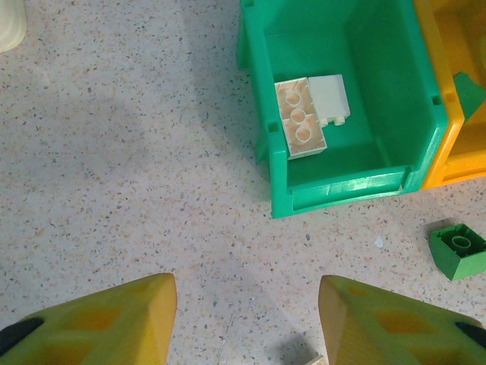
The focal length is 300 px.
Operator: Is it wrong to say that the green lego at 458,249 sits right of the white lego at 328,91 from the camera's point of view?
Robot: no
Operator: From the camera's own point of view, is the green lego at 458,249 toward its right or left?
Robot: right
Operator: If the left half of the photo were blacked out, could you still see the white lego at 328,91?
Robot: yes
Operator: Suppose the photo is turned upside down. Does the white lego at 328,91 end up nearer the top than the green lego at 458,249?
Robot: no
